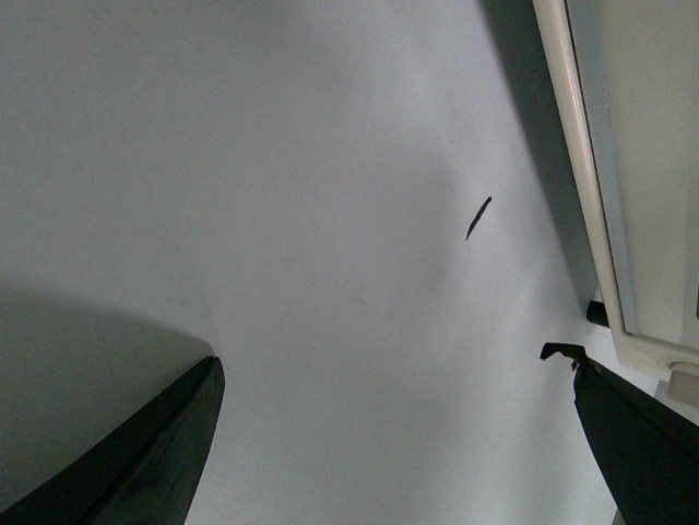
Q1. How far from the camera would you say the table at <274, 219> is?
Options: 102 millimeters | 152 millimeters | 227 millimeters
A1. 102 millimeters

Q2. How far from the camera would you say point <366, 36> is?
Options: 30 millimeters | 57 millimeters | 110 millimeters | 211 millimeters
A2. 110 millimeters

Q3. How far from the camera would you say point <196, 401> is?
Options: 83 millimeters | 166 millimeters
A3. 83 millimeters

Q4. How far from the camera would you say point <197, 383> is?
Options: 85 millimeters | 158 millimeters
A4. 85 millimeters

Q5. How far from the camera would you say point <113, 173> is?
Options: 128 millimeters | 77 millimeters
A5. 77 millimeters

Q6. How far from the camera would you say point <194, 444> is?
Options: 51 millimeters | 84 millimeters | 137 millimeters
A6. 84 millimeters

Q7. Please estimate how far the table at <274, 219> lies from point <434, 85>.
Options: 10 millimeters | 36 millimeters | 19 millimeters | 69 millimeters
A7. 69 millimeters

